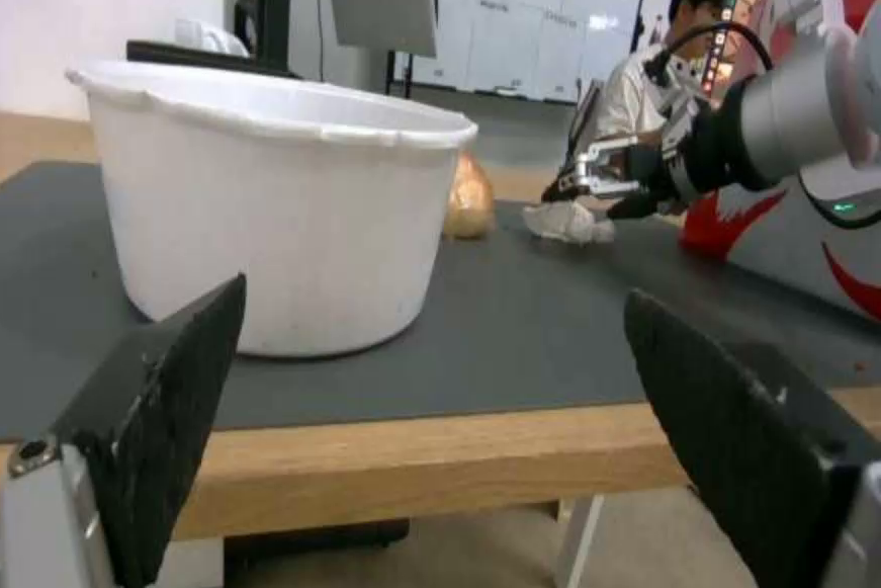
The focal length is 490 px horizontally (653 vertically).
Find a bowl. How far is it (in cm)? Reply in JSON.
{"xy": [274, 215], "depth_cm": 21.4}
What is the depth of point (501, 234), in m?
0.492
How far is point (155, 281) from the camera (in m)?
0.243
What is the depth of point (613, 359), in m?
0.309
